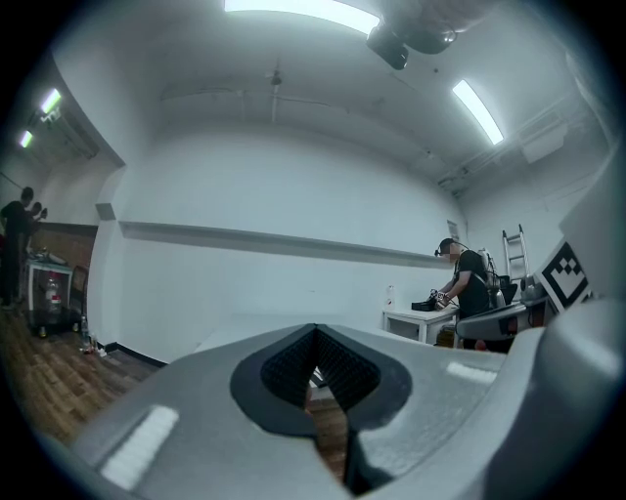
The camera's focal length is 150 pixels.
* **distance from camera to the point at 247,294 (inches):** 47.5
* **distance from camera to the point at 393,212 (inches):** 67.1
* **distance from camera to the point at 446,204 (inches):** 85.8
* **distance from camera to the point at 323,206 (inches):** 57.0
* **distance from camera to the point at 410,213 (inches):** 70.7
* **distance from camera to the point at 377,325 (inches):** 57.1
